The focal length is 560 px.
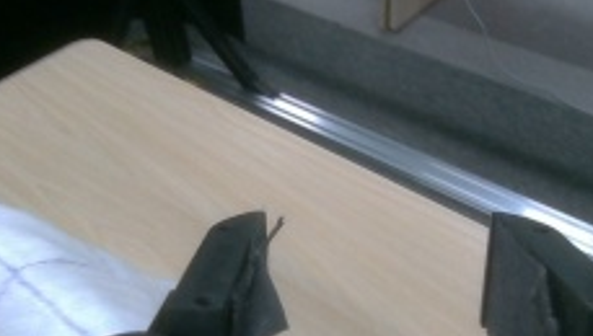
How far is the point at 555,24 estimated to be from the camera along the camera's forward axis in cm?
176.2

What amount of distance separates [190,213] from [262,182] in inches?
2.43

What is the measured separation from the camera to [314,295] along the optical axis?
1.209ft

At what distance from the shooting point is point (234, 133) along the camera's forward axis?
498 mm

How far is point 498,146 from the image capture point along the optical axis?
4.534 ft

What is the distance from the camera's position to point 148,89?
1.826ft

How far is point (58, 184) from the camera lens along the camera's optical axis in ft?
1.531

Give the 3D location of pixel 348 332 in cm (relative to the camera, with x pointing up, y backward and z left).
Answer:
(-10.4, -34.7, -3.3)

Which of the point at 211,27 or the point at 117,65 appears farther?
the point at 211,27

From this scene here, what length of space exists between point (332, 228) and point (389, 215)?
0.144 feet

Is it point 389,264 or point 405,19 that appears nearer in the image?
point 389,264

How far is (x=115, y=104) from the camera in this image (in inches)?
21.33

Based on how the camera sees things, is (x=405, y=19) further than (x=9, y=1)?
Yes

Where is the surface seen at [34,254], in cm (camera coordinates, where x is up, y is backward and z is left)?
(-2.4, -15.4, 7.1)

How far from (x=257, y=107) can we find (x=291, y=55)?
27.7 cm

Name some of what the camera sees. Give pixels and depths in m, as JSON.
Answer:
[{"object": "cloth", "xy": [37, 295], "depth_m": 0.141}]

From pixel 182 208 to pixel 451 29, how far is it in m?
1.524

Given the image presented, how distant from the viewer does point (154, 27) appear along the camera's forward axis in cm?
161.6
